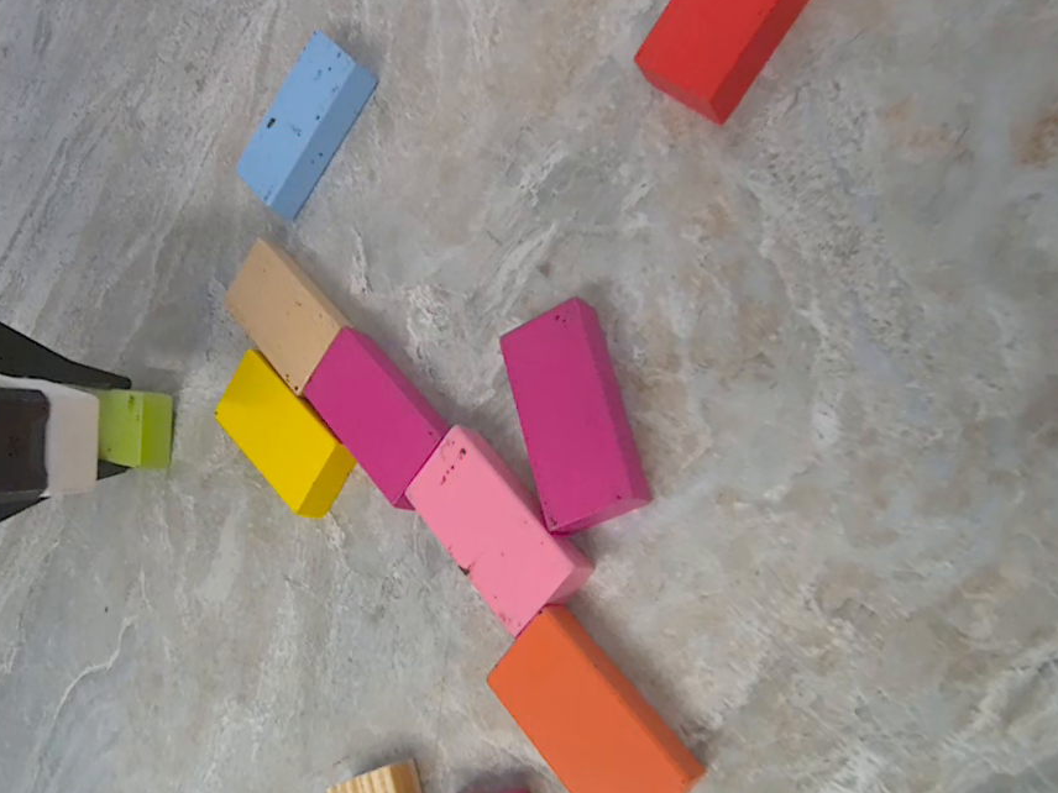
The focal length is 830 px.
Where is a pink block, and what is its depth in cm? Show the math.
Position in the image: (528, 567)
Edge pixels: (430, 458), (554, 602)
Span in pixels = sqrt((554 - 430)**2 + (602 - 458)**2) = 190 px
Actual span ~ 6.1 cm
Distance from the camera = focal length * actual span / span in pixels = 830 * 6.1 / 190 = 26.6 cm
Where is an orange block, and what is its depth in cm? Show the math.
Position in the image: (601, 738)
Edge pixels: (547, 763), (634, 688)
Span in pixels = sqrt((634 - 547)**2 + (763 - 688)**2) = 115 px
Actual span ~ 3.3 cm
Distance from the camera = focal length * actual span / span in pixels = 830 * 3.3 / 115 = 23.8 cm
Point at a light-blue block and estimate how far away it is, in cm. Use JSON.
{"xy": [321, 99], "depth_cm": 31.6}
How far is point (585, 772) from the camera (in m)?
0.232
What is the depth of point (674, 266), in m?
0.253
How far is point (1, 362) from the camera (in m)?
0.307
